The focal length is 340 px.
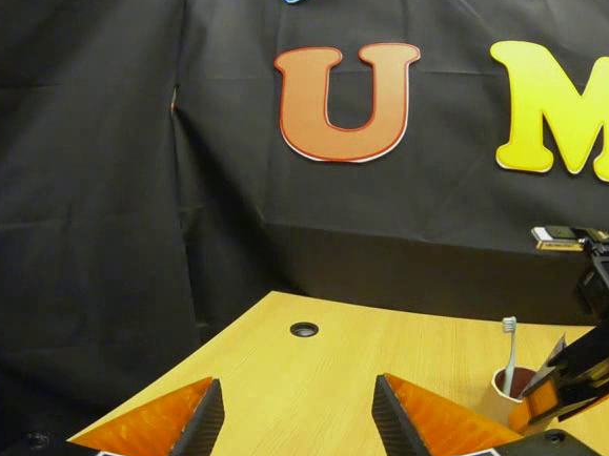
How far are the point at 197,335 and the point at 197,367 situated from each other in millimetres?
319

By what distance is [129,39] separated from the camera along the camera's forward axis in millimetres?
501

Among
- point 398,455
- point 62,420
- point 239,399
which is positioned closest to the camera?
point 398,455

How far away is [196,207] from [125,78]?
1.117 ft

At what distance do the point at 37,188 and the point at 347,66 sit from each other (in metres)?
0.615

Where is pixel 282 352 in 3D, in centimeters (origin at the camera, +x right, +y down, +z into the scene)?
(-3.2, 20.2, 44.4)

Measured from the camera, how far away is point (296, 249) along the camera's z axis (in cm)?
62.1

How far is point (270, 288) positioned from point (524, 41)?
76.0 cm

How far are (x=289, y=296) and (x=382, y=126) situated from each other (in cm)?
39.7

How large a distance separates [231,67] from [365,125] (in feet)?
1.030

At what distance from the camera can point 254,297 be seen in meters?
0.694

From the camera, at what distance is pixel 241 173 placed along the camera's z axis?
0.629 m

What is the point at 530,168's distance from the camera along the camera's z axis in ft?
1.497

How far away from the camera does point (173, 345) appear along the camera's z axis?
64.7cm

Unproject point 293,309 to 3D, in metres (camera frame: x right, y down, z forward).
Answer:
(-0.019, 0.164, 0.573)

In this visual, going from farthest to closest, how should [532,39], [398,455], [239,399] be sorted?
[532,39], [239,399], [398,455]

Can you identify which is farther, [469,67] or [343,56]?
[343,56]

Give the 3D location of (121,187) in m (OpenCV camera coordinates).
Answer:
(-0.336, -0.088, 0.544)

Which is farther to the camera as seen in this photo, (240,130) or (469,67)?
(240,130)

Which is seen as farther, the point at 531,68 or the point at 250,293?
the point at 250,293

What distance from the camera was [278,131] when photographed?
61.8 centimetres

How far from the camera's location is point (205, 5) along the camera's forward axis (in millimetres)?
587

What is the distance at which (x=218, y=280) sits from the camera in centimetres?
69.6
